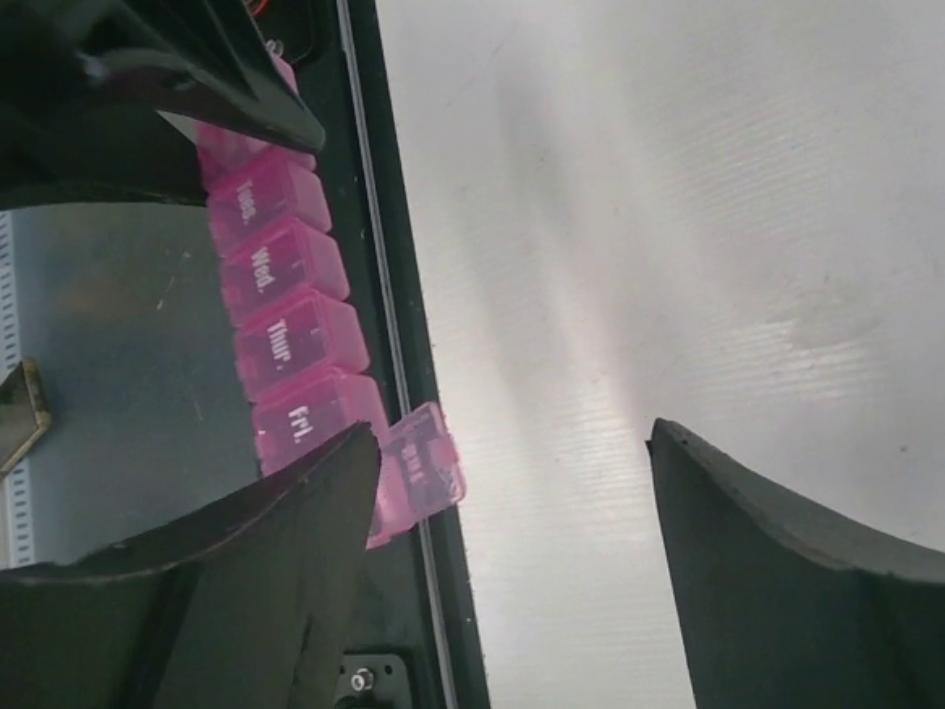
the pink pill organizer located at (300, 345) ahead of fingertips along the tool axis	5 centimetres
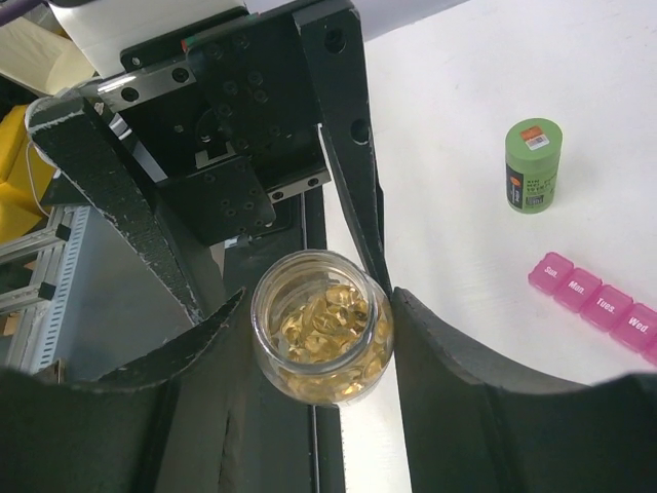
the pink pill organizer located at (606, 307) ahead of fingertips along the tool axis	11 centimetres
